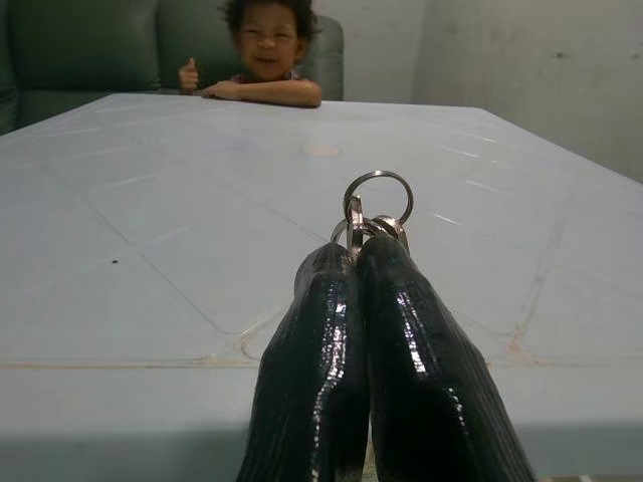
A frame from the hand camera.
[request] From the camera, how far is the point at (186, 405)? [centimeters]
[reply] Approx. 16.6 centimeters.
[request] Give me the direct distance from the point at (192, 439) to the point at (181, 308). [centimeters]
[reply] Approx. 7.5 centimeters.
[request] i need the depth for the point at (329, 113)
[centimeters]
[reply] Approx. 78.2 centimeters.
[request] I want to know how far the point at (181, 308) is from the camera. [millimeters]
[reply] Approx. 218 millimeters.
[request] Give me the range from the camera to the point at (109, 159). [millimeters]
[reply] Approx. 438 millimeters.
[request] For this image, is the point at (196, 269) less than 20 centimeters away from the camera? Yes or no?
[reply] No.
